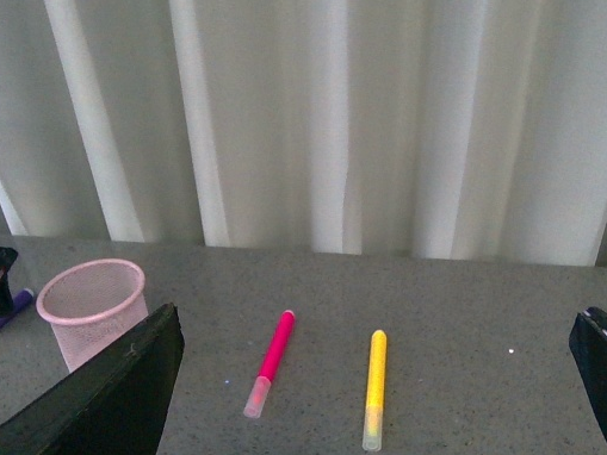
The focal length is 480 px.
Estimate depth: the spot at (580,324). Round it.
~9 centimeters
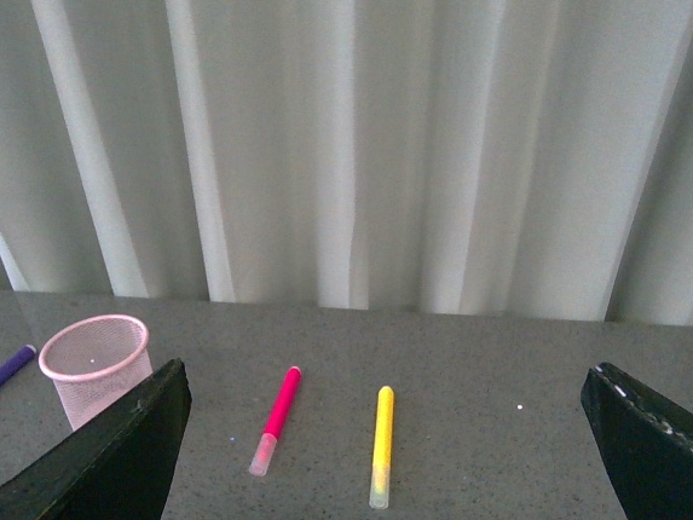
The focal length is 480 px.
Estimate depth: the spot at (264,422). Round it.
~47 centimeters
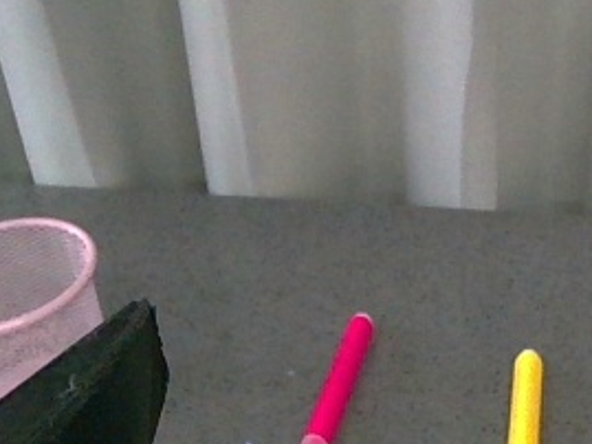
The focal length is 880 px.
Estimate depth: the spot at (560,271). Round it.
~57 centimeters
